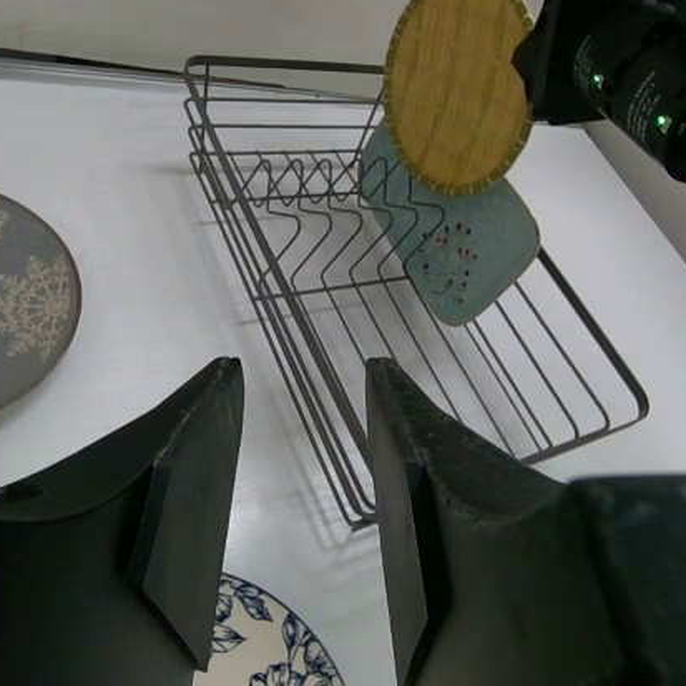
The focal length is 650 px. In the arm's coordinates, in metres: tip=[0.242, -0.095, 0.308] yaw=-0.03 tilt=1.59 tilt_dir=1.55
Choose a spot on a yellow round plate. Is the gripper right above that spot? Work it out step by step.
Yellow round plate: pixel (457, 108)
Where the gripper would land: (136, 647)
Error right in the image ≈ 0.167 m
Error up in the image ≈ 0.376 m
Image right, in the arm's axes = (cos(yaw), sin(yaw)) = (cos(-0.03), sin(-0.03)) = (1.000, -0.030)
Image up, in the arm's axes = (-sin(yaw), cos(yaw)) = (0.030, 1.000)
Move = error right × image right + error up × image up = 0.167 × (1.000, -0.030) + 0.376 × (0.030, 1.000) = (0.178, 0.371) m
New position = tip + move = (0.242, -0.095) + (0.178, 0.371) = (0.420, 0.276) m
Distance to move = √(0.178² + 0.371²) = 0.411 m
Lined up (within 0.02 m)? 0.411 ≥ 0.02, so no
